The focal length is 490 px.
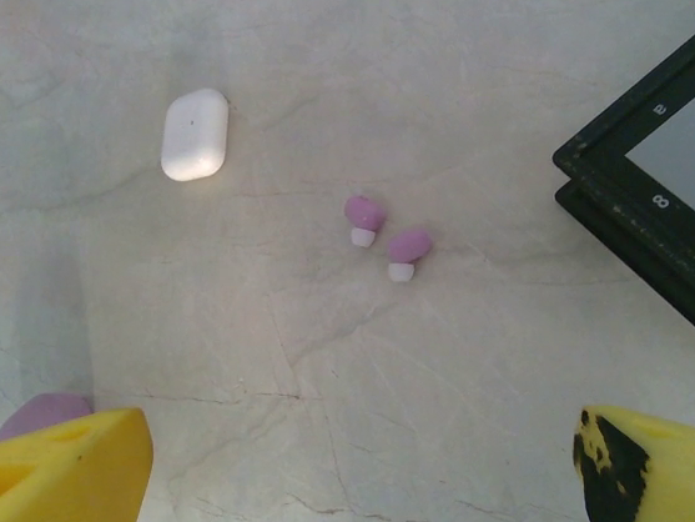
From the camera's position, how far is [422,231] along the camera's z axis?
236mm

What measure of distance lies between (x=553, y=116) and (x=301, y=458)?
206 mm

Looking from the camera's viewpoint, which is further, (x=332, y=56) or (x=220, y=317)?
(x=332, y=56)

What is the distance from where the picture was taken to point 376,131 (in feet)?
0.90

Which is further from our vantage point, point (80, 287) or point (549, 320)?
point (80, 287)

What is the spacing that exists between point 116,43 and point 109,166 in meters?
0.12

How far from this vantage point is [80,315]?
1.071ft

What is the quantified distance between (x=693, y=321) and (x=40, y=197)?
427mm

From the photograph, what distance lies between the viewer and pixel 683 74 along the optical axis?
0.18 meters

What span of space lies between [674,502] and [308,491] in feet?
0.64

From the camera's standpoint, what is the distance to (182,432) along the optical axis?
269 mm

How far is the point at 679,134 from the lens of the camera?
17.2 centimetres

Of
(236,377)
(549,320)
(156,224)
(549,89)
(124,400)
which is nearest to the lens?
(549,320)

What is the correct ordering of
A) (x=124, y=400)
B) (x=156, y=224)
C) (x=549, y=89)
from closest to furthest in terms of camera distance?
(x=549, y=89) < (x=124, y=400) < (x=156, y=224)

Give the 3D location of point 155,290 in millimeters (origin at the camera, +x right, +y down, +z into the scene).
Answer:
(-119, 18, 306)

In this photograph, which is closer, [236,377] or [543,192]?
[543,192]

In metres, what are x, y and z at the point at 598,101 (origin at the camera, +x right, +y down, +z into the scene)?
(0.119, -0.076, 0.228)

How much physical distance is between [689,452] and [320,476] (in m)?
0.19

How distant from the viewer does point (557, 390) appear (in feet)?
0.66

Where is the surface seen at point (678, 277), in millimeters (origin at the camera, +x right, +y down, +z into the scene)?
(128, 6, 186)

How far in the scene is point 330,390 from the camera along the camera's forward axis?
9.54 inches

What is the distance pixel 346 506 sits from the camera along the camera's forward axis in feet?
0.73

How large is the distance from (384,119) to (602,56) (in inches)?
4.43
